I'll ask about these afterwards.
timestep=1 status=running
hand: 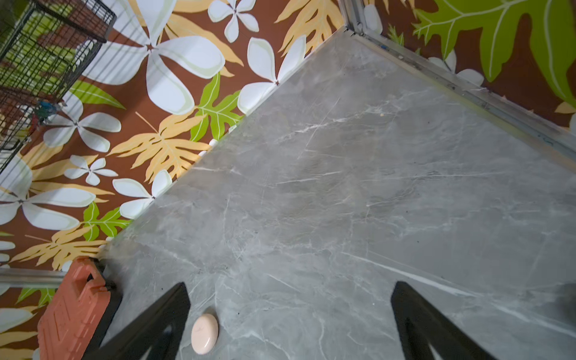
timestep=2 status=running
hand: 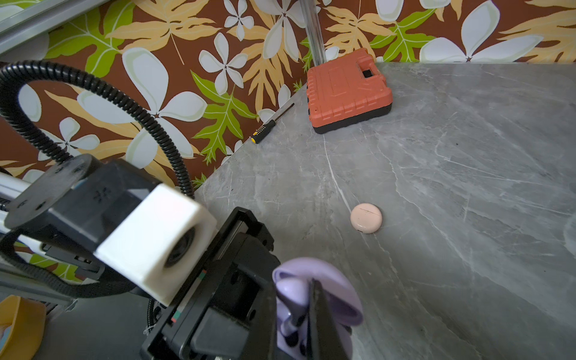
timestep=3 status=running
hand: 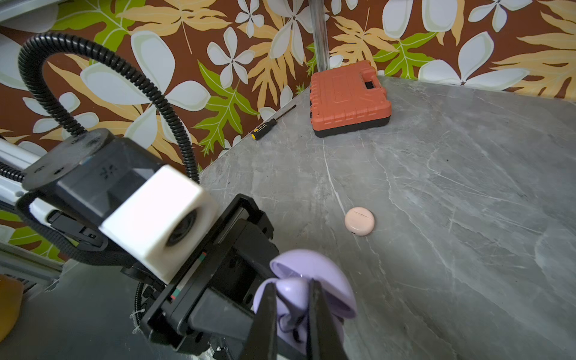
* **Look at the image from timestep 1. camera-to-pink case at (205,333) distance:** 0.317 m
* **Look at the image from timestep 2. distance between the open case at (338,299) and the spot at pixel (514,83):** 0.583 m
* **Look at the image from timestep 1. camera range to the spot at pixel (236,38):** 0.432 m
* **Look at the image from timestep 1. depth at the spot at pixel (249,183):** 0.421 m
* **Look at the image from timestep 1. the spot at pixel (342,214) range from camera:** 0.293 m
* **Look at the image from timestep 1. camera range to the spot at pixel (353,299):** 0.246 m
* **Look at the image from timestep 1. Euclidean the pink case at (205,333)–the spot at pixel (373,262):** 0.277 m
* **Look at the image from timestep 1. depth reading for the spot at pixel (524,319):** 0.174 m
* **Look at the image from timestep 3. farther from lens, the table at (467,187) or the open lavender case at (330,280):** the table
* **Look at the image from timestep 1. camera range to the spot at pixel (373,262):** 0.250 m
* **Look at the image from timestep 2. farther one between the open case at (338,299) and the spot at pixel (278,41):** the spot at pixel (278,41)
